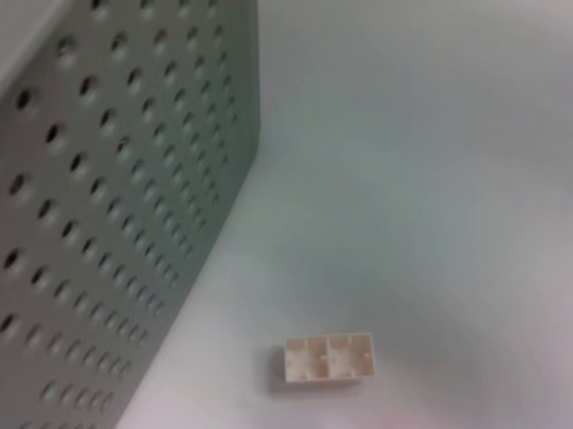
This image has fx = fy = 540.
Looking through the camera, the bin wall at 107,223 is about 4.8in away.
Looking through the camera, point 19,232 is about 3.7in away.
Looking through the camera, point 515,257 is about 8.6in away.
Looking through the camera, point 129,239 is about 5.3in away.
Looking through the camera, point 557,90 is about 9.6in away.
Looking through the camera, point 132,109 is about 4.4in away.
